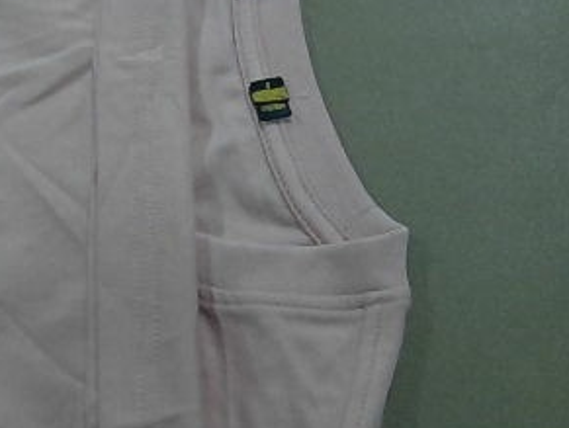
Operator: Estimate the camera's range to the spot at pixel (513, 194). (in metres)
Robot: 0.286m.
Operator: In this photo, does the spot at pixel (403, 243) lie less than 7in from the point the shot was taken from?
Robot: No.
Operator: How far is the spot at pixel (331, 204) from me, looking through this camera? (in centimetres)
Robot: 28.8cm.
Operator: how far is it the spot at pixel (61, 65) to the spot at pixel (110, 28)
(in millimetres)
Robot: 22mm.
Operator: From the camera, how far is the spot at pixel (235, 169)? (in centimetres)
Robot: 29.7cm.
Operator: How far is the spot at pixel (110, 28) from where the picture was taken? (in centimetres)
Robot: 32.3cm.
